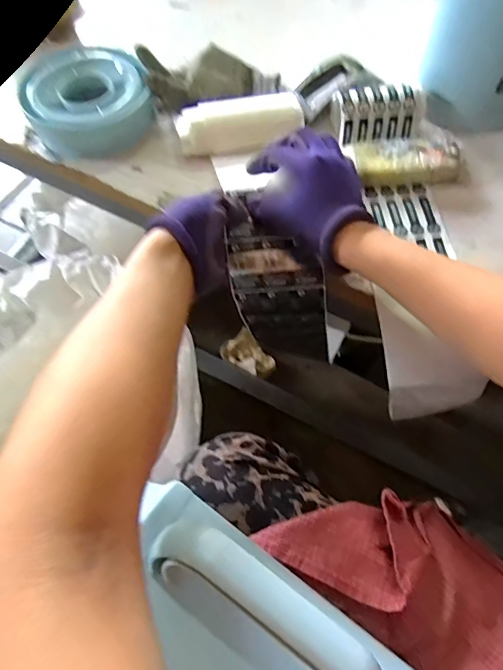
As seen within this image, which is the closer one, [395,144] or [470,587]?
[470,587]

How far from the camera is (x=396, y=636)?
36.5 centimetres

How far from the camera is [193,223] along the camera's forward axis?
14.77 inches

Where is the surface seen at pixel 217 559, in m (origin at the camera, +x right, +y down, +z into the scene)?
(-0.018, 0.123, 0.248)

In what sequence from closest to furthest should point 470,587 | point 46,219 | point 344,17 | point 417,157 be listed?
point 470,587 → point 417,157 → point 344,17 → point 46,219

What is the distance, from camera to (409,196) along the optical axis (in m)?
0.522

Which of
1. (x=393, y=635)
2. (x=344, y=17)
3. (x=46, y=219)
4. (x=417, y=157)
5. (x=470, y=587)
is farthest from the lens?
(x=46, y=219)

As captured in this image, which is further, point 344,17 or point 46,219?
point 46,219

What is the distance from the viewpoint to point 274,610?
9.58 inches

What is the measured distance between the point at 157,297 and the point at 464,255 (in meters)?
0.344

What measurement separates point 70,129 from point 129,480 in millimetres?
475

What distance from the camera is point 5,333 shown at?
1.891 ft

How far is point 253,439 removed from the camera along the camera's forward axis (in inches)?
18.07

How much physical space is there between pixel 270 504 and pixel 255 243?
259 millimetres

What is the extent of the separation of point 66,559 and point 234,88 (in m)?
0.588

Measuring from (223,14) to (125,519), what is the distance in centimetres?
77.9

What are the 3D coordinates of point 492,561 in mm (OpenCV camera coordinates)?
(231, 217, 434)

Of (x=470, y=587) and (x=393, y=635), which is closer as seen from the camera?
(x=393, y=635)

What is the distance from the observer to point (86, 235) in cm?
103.6

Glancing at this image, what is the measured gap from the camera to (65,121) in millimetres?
535

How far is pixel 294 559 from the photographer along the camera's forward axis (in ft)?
1.232

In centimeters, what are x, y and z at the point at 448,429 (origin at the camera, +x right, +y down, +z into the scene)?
(38.8, 18.6, 89.3)
